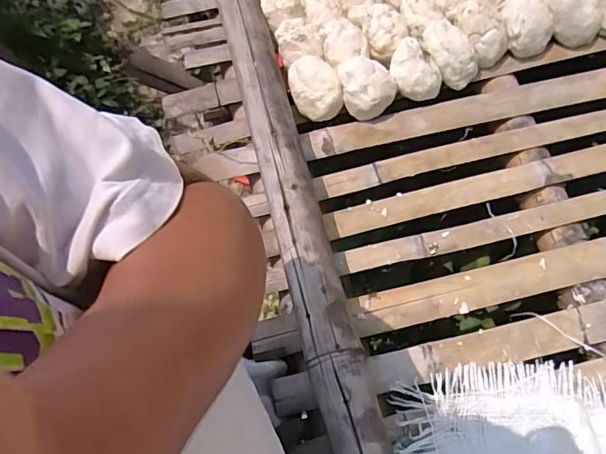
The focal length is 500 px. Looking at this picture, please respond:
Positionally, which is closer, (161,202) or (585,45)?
(161,202)

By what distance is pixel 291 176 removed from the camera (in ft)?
1.838

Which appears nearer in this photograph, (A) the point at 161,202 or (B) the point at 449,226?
(A) the point at 161,202

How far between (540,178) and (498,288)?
0.525ft

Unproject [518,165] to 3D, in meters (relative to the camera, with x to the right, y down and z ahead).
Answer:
(0.280, -0.080, 0.629)

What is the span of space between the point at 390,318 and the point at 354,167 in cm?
20.5

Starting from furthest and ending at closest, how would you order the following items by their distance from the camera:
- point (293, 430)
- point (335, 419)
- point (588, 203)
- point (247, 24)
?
1. point (247, 24)
2. point (588, 203)
3. point (293, 430)
4. point (335, 419)

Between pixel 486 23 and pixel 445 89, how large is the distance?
95 millimetres

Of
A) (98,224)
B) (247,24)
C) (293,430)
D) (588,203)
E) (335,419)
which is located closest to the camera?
(98,224)

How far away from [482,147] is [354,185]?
0.577ft

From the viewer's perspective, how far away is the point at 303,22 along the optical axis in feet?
2.215

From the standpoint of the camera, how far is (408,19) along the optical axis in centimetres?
66.9

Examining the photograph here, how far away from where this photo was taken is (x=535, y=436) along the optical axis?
47.7cm

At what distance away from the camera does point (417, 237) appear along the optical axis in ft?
1.970

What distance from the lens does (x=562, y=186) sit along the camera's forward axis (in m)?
0.608

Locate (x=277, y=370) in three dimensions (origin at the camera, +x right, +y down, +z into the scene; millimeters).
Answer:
(-28, 161, 563)

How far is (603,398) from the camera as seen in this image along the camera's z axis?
497mm

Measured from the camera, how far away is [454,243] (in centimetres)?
59.0

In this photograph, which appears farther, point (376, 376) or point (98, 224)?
point (376, 376)

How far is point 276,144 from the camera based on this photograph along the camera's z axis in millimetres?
578

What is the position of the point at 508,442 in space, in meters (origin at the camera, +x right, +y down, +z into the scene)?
(0.202, 0.213, 0.477)

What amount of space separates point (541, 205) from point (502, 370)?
22.1 cm

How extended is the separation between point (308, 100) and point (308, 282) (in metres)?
0.264
